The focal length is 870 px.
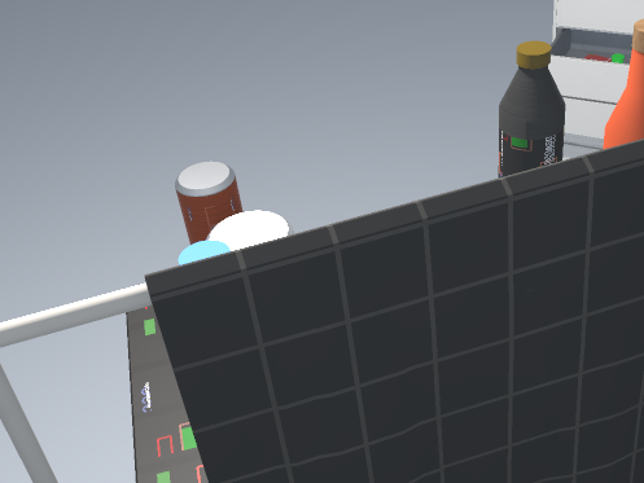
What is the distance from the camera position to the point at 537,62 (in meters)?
0.756

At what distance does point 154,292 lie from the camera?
0.293m

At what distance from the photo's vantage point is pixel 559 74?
2.152m

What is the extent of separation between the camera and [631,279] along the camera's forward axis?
1.168 ft

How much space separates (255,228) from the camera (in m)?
0.726

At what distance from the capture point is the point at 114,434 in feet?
6.257

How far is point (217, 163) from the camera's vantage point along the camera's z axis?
0.772 meters

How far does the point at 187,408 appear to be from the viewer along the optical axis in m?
0.326

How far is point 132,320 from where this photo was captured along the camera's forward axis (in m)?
0.822
